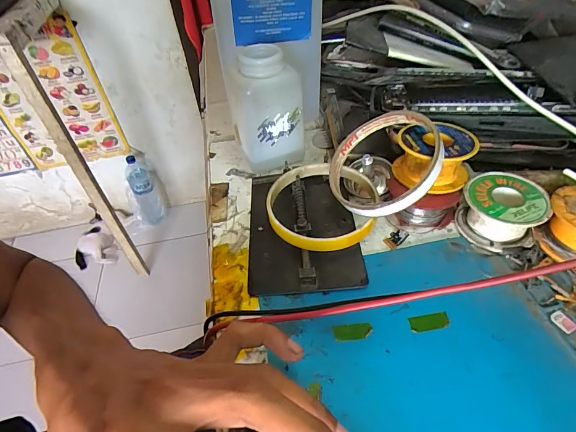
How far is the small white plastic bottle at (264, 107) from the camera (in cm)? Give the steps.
Edges: (255, 44), (279, 167)
Physical size ≈ 10.6 cm
Size in pixels = √((279 - 255)² + (167 - 44)²) = 125 px
Focal length ≈ 360 px
Distance = focal length · physical size / size in pixels = 360 · 10.6 / 125 = 30.5 cm
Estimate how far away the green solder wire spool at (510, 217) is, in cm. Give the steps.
Edges: (455, 214), (552, 213)
Physical size ≈ 6.9 cm
Size in pixels = √((552 - 455)² + (214 - 213)²) = 97 px
Distance = focal length · physical size / size in pixels = 360 · 6.9 / 97 = 25.6 cm
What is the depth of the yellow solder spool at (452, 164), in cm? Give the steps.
Edges: (398, 144), (480, 144)
Physical size ≈ 6.0 cm
Size in pixels = 480 - 398 = 82 px
Distance = focal length · physical size / size in pixels = 360 · 6.0 / 82 = 26.3 cm
